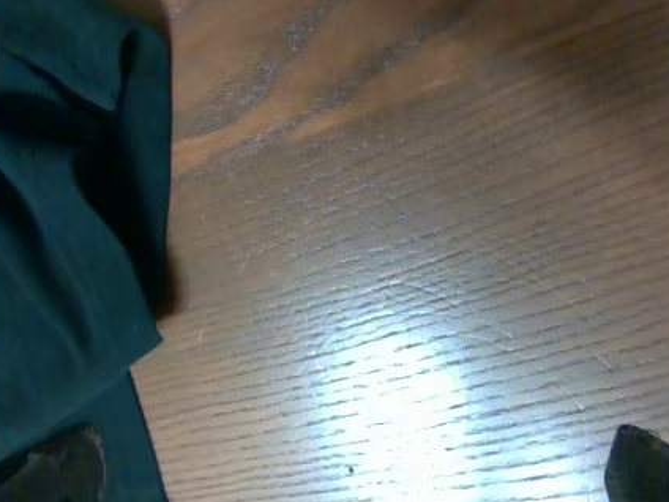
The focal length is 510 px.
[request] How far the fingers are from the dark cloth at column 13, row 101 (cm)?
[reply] 19.3
